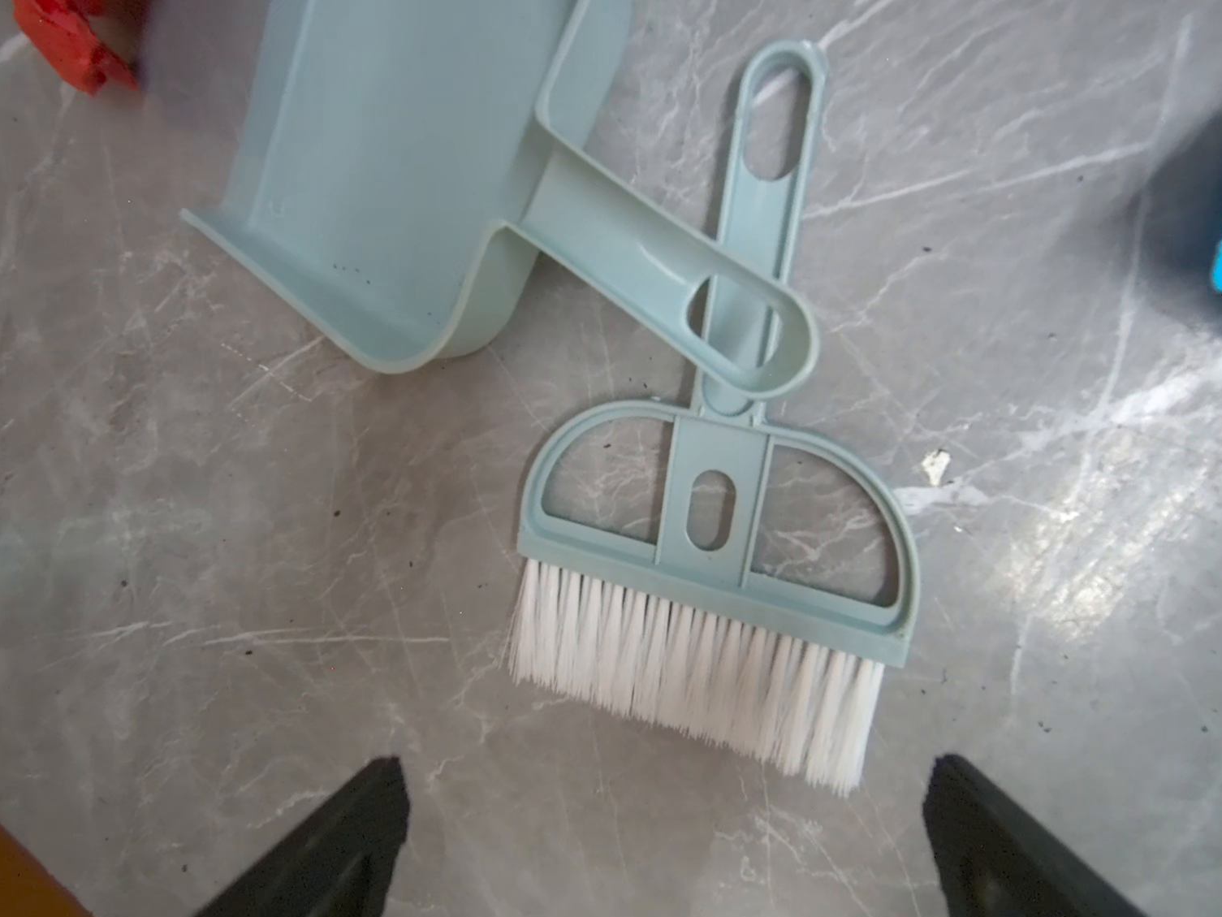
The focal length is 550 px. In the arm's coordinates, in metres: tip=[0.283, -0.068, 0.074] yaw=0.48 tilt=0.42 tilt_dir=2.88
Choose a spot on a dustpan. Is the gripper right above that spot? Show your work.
Dustpan: at (395, 169)
Where the gripper would land: (734, 629)
Gap right in the image ≈ -0.101 m
Gap up in the image ≈ 0.120 m
Image right, in the arm's axes = (cos(yaw), sin(yaw)) = (cos(0.48), sin(0.48)) = (0.887, 0.462)
Image up, in the arm's axes = (-sin(yaw), cos(yaw)) = (-0.462, 0.887)
Move = gap right * image right + gap up * image up = -0.101 * (0.887, 0.462) + 0.120 * (-0.462, 0.887) = (-0.145, 0.060) m
New position = tip + move = (0.283, -0.068) + (-0.145, 0.060) = (0.138, -0.008) m
Length of the move = sqrt((-0.145)^2 + 0.060^2) = 0.157 m
Lined up (within 0.02 m)? 0.157 >= 0.02, so no
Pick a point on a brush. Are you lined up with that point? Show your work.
Brush: at (708, 591)
Where the gripper would land: (734, 629)
Gap right in the image ≈ -0.007 m
Gap up in the image ≈ 0.010 m
Image right, in the arm's axes = (cos(yaw), sin(yaw)) = (cos(0.48), sin(0.48)) = (0.887, 0.462)
Image up, in the arm's axes = (-sin(yaw), cos(yaw)) = (-0.462, 0.887)
Move = gap right * image right + gap up * image up = -0.007 * (0.887, 0.462) + 0.010 * (-0.462, 0.887) = (-0.011, 0.006) m
New position = tip + move = (0.283, -0.068) + (-0.011, 0.006) = (0.272, -0.062) m
Length of the move = sqrt((-0.011)^2 + 0.006^2) = 0.013 m
Lined up (within 0.02 m)? 0.013 < 0.02, so yes
